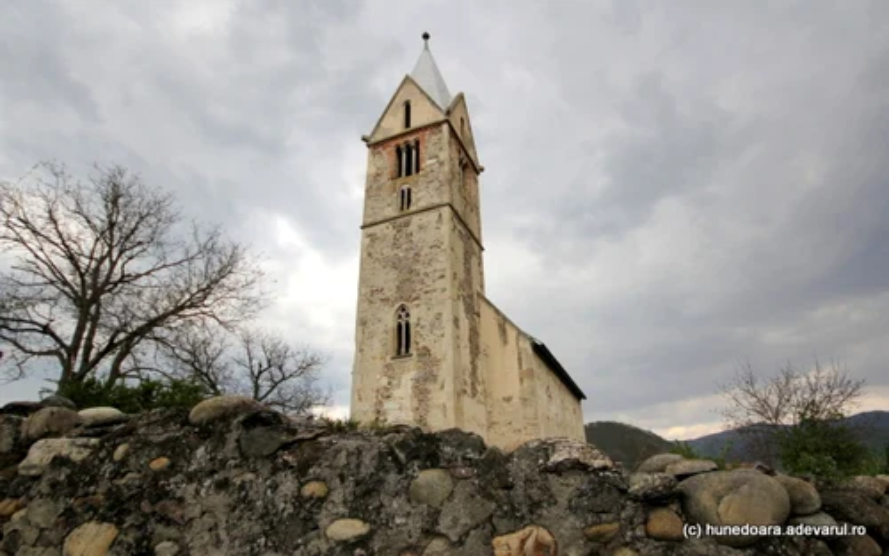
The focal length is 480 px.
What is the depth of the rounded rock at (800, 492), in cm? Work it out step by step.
Edge pixels: (783, 474), (802, 516)
Physical size ≈ 24.5 cm
Size in the image = √((802 - 783)² + (516 - 474)²) = 46 px
Depth = focal length · physical size / size in the image = 480 · 24.5 / 46 = 255.7 cm
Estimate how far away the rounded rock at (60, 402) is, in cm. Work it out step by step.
Edge pixels: (40, 402), (75, 405)
Physical size ≈ 33.4 cm
Size in the image = √((75 - 40)² + (405 - 402)²) = 35 px
Depth = focal length · physical size / size in the image = 480 · 33.4 / 35 = 458.1 cm
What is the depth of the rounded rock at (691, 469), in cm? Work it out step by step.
Edge pixels: (664, 472), (715, 462)
Physical size ≈ 30.1 cm
Size in the image = √((715 - 664)² + (472 - 462)²) = 52 px
Depth = focal length · physical size / size in the image = 480 · 30.1 / 52 = 277.8 cm
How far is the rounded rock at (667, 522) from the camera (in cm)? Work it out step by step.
Edge pixels: (646, 524), (683, 524)
Physical size ≈ 20.1 cm
Size in the image = 683 - 646 = 37 px
Depth = focal length · physical size / size in the image = 480 · 20.1 / 37 = 260.8 cm
